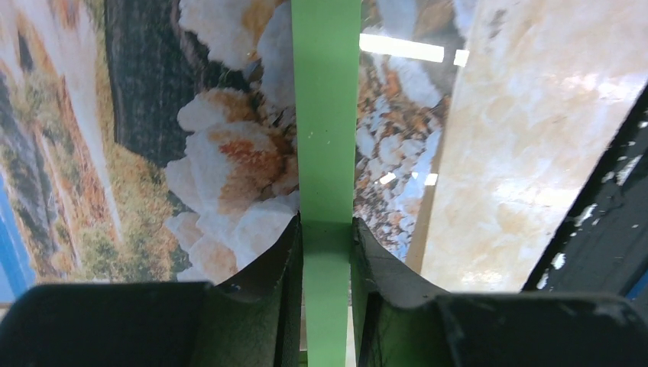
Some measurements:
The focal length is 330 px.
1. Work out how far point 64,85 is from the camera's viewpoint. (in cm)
12.4 centimetres
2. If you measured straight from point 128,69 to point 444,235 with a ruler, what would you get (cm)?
16.4 centimetres
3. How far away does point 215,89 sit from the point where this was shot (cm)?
12.9 centimetres
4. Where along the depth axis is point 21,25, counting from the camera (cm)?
11.4 centimetres
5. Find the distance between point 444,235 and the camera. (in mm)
178 millimetres
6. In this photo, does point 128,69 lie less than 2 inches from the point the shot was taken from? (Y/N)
N
